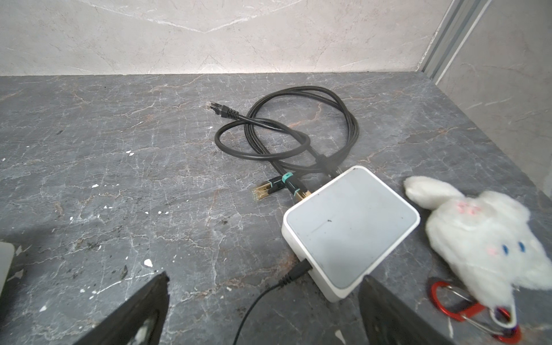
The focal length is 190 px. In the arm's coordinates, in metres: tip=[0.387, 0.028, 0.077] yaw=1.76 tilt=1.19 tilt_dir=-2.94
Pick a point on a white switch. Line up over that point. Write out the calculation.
White switch: pixel (351, 230)
Where the gripper would land: (264, 309)
Error right in the image: about 0.071 m
Error up in the image: about 0.046 m
Image right, in the arm's axes = (cos(yaw), sin(yaw)) = (cos(1.76), sin(1.76)) = (-0.188, 0.982)
Image up, in the arm's axes = (-sin(yaw), cos(yaw)) = (-0.982, -0.188)
Move = error right * image right + error up * image up = 0.071 * (-0.188, 0.982) + 0.046 * (-0.982, -0.188) = (-0.059, 0.061) m
Target = tip + move = (0.387, 0.028) + (-0.059, 0.061) = (0.328, 0.089) m
Distance to move = sqrt((-0.059)^2 + 0.061^2) = 0.085 m
Lined up already (within 0.02 m)? 0.085 >= 0.02, so no
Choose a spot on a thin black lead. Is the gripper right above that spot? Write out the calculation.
Thin black lead: pixel (293, 273)
Where the gripper would land: (264, 309)
Error right in the image: about 0.022 m
Error up in the image: about 0.018 m
Image right, in the arm's axes = (cos(yaw), sin(yaw)) = (cos(1.76), sin(1.76)) = (-0.188, 0.982)
Image up, in the arm's axes = (-sin(yaw), cos(yaw)) = (-0.982, -0.188)
Move = error right * image right + error up * image up = 0.022 * (-0.188, 0.982) + 0.018 * (-0.982, -0.188) = (-0.022, 0.018) m
Target = tip + move = (0.387, 0.028) + (-0.022, 0.018) = (0.365, 0.046) m
Distance to move = sqrt((-0.022)^2 + 0.018^2) = 0.028 m
Lined up (within 0.02 m)? 0.028 >= 0.02, so no
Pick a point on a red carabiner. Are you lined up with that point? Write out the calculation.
Red carabiner: pixel (447, 298)
Where the gripper would land: (264, 309)
Error right in the image: about 0.138 m
Error up in the image: about 0.005 m
Image right, in the arm's axes = (cos(yaw), sin(yaw)) = (cos(1.76), sin(1.76)) = (-0.188, 0.982)
Image up, in the arm's axes = (-sin(yaw), cos(yaw)) = (-0.982, -0.188)
Move = error right * image right + error up * image up = 0.138 * (-0.188, 0.982) + 0.005 * (-0.982, -0.188) = (-0.031, 0.135) m
Target = tip + move = (0.387, 0.028) + (-0.031, 0.135) = (0.356, 0.163) m
Distance to move = sqrt((-0.031)^2 + 0.135^2) = 0.139 m
Lined up (within 0.02 m)? 0.139 >= 0.02, so no
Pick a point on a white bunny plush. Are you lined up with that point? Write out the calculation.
White bunny plush: pixel (483, 242)
Where the gripper would land: (264, 309)
Error right in the image: about 0.152 m
Error up in the image: about 0.030 m
Image right, in the arm's axes = (cos(yaw), sin(yaw)) = (cos(1.76), sin(1.76)) = (-0.188, 0.982)
Image up, in the arm's axes = (-sin(yaw), cos(yaw)) = (-0.982, -0.188)
Move = error right * image right + error up * image up = 0.152 * (-0.188, 0.982) + 0.030 * (-0.982, -0.188) = (-0.058, 0.144) m
Target = tip + move = (0.387, 0.028) + (-0.058, 0.144) = (0.329, 0.172) m
Distance to move = sqrt((-0.058)^2 + 0.144^2) = 0.155 m
Lined up (within 0.02 m)? 0.155 >= 0.02, so no
